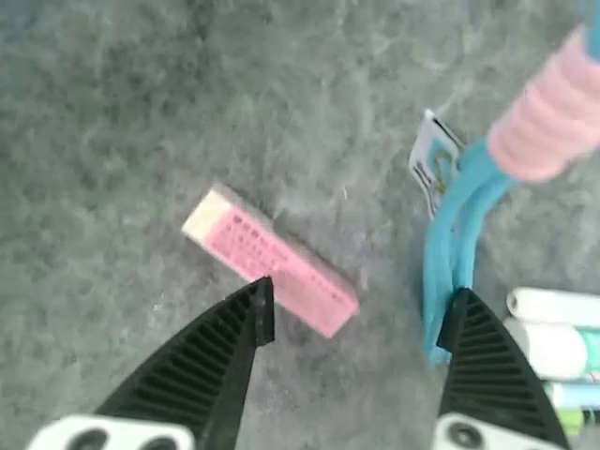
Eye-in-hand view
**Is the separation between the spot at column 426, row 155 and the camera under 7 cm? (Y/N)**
N

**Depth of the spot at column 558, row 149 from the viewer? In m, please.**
Along the camera's viewing axis, the spot at column 558, row 149 is 0.080 m out.

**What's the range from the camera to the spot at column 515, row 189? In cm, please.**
Along the camera's viewing axis, the spot at column 515, row 189 is 14.8 cm out.

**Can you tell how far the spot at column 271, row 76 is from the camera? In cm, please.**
The distance from the camera to the spot at column 271, row 76 is 13.0 cm.

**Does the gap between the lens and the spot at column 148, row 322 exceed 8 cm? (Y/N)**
Y

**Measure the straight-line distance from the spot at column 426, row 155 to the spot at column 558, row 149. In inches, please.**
The spot at column 426, row 155 and the spot at column 558, row 149 are 2.2 in apart.

